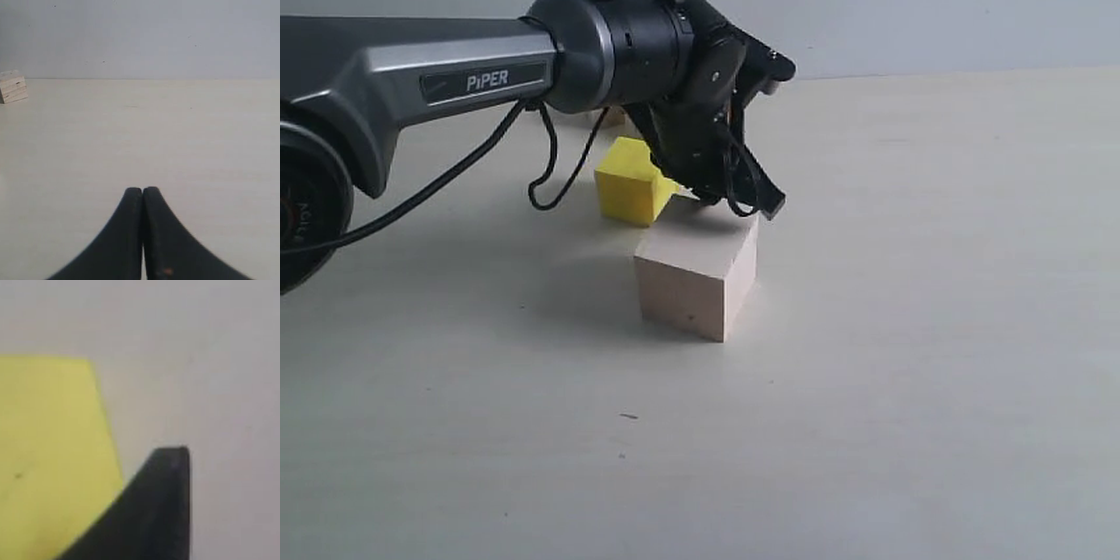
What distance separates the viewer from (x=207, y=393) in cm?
18.2

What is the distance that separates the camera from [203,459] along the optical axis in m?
0.183

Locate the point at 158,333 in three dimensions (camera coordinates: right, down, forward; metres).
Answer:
(0.005, -0.024, 0.187)

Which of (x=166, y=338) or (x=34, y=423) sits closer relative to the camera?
(x=34, y=423)

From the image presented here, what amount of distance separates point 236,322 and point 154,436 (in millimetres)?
39

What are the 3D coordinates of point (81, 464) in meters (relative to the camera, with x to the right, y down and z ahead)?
(-0.014, 0.011, 0.170)

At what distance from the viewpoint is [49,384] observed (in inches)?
6.60

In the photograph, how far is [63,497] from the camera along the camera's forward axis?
158 mm

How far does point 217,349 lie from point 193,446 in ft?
0.089

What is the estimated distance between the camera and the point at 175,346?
0.185 metres

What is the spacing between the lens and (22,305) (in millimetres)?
203

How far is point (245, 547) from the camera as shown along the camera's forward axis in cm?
17.9

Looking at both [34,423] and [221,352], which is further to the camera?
[221,352]

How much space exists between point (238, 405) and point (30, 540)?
0.065m

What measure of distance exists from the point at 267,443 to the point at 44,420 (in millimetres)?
57

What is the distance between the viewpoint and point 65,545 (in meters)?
0.153

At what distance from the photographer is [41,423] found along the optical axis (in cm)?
15.9

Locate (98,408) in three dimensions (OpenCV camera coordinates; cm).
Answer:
(-1.1, -0.3, 18.9)

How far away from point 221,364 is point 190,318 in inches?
0.62
